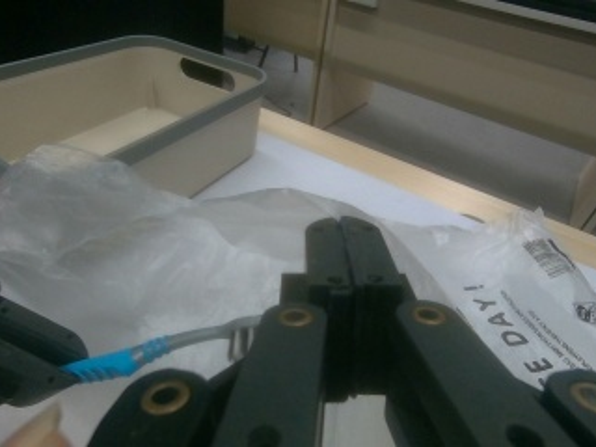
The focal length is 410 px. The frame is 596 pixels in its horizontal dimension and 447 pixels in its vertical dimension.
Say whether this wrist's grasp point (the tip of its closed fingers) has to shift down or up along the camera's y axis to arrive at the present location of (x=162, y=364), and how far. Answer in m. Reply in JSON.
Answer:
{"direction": "down", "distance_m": 0.081}

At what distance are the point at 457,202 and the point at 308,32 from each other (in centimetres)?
148.9

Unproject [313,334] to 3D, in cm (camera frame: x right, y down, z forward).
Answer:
(0.3, 1.8, 6.6)

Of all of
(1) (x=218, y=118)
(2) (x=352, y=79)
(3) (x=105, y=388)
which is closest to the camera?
(3) (x=105, y=388)

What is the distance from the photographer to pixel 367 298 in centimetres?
7.8

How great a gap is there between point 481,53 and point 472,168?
25.73 inches

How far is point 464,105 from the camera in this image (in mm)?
1538

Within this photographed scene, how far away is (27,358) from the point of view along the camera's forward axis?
6.06 inches

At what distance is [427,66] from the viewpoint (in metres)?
1.535

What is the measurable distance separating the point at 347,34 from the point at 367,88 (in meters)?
0.642

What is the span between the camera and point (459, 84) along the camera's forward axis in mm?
1508

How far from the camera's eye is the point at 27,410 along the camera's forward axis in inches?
9.13

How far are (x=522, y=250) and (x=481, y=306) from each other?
0.061m

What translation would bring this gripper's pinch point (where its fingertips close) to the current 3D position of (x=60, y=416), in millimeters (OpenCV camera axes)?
(-146, 103, 119)

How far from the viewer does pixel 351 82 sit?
6.712 feet

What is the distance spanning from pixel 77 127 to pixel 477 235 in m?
0.436

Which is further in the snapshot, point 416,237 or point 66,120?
point 66,120

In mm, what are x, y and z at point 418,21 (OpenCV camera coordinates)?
(441, -740, 1469)

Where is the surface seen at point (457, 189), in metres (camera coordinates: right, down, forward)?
(0.193, -0.042, 0.488)

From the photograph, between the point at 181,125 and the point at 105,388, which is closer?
the point at 105,388

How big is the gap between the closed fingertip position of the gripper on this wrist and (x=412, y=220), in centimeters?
31.3

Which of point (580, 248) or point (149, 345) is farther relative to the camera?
point (580, 248)

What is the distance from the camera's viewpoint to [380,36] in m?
1.572

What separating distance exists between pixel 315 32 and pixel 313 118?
373mm

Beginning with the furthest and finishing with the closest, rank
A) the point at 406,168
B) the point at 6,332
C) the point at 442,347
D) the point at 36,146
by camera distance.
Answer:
the point at 406,168 → the point at 36,146 → the point at 6,332 → the point at 442,347

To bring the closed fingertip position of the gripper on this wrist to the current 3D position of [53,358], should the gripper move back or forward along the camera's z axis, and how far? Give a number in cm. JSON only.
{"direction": "forward", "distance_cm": 5.3}

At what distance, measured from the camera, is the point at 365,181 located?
453 millimetres
